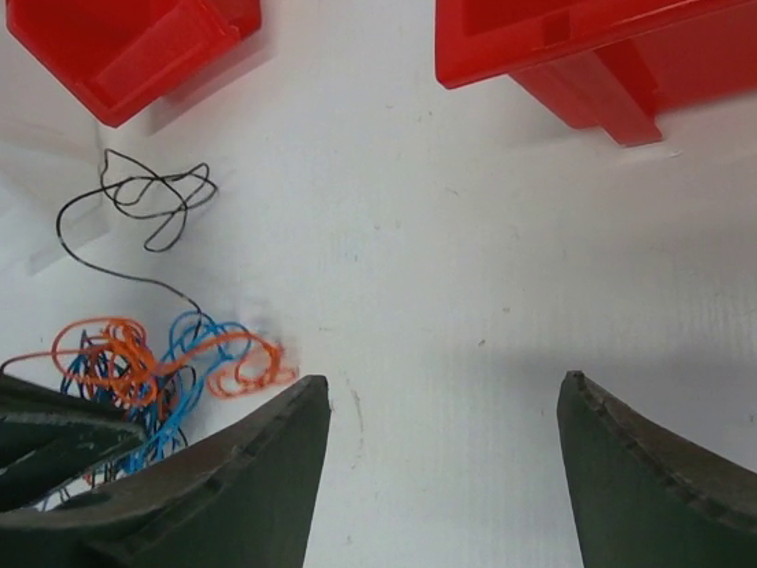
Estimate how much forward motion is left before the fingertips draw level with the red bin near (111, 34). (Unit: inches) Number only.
10.8
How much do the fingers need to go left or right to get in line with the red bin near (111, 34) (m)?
left by 0.202
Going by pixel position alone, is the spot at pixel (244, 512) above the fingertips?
no
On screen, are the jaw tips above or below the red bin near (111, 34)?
below
